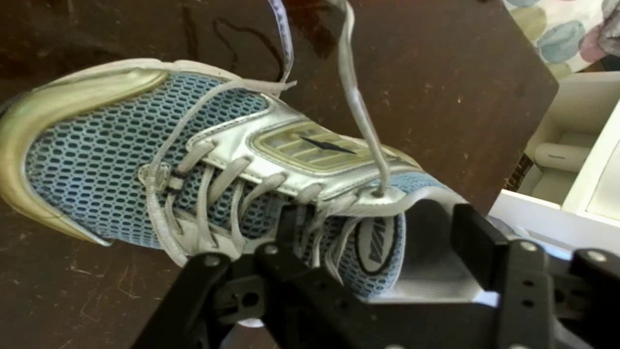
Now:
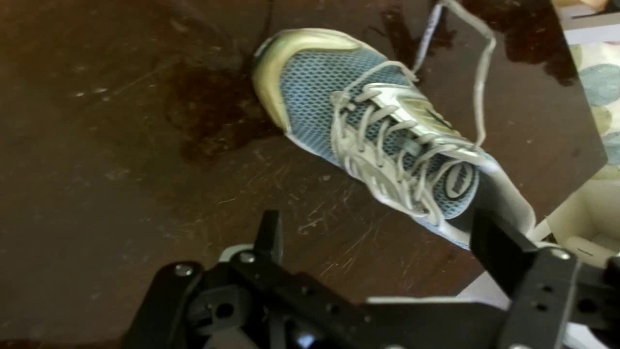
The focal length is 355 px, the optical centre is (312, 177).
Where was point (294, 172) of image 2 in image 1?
[147, 267]
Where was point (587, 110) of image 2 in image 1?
[518, 35]
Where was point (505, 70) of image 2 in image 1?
[397, 19]
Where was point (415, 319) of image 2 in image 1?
on the gripper
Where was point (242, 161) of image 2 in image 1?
[56, 286]
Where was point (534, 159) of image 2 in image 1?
[472, 118]
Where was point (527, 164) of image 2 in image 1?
[466, 127]
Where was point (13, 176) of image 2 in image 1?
out of view
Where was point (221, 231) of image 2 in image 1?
out of view
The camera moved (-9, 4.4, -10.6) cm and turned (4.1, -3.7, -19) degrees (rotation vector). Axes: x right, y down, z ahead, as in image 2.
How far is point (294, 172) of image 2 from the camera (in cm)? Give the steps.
In image 1: (147, 267)
Lens distortion: small
With the camera's turn undone = (147, 267) rotated by (-4.1, 3.7, 19) degrees = (148, 236)
Parallax in x = 148 - 294 = -146 px
Pixels from centre = 148 - 312 = -164 px
Depth = (focal length * move right - pixels from centre * move ahead) / parallax = (355 * (-9) - (-164) * (-10.6)) / (-146) = (-3195 - 1738.4) / (-146) = -4933.4 / (-146) = 33.8 cm
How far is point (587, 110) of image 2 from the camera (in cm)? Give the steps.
In image 1: (518, 35)
Lens distortion: small
With the camera's turn undone = (518, 35) rotated by (-4.1, 3.7, 19) degrees = (578, 137)
Parallax in y = 137 - 110 = 27 px
Pixels from centre = 137 - 177 = -40 px
Depth = (focal length * move down - pixels from centre * move ahead) / parallax = (355 * 4.4 - (-40) * (-10.6)) / 27 = (1562 - 424) / 27 = 1138 / 27 = 42.1 cm
